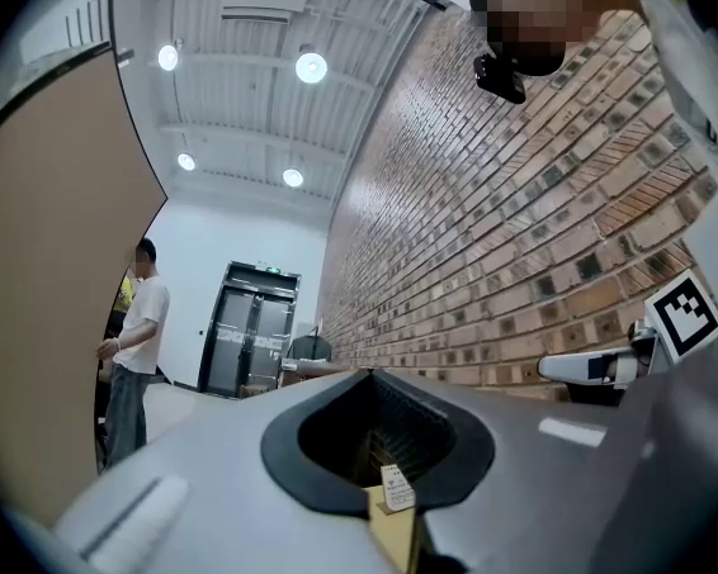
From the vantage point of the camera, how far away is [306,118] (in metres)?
3.41

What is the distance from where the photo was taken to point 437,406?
69 millimetres

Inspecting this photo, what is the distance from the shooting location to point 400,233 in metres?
1.07

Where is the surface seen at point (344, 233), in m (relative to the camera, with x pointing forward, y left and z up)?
(2.887, 0.229, 0.826)

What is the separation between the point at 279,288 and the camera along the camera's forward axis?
4.56 meters

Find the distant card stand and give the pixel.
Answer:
(397, 488)

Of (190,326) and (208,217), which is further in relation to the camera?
(208,217)

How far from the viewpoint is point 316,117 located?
133.70 inches

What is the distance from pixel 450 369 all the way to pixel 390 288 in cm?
59.9

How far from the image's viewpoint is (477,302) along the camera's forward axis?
505mm

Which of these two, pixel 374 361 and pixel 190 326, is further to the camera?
pixel 190 326

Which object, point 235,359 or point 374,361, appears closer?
point 374,361

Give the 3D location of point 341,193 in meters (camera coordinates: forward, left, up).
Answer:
(4.553, 0.449, 2.393)

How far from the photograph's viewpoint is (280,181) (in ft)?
16.68

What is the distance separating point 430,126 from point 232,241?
508.3 centimetres

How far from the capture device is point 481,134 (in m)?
0.52

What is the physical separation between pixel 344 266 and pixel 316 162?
384.6 cm

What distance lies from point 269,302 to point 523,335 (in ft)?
15.61
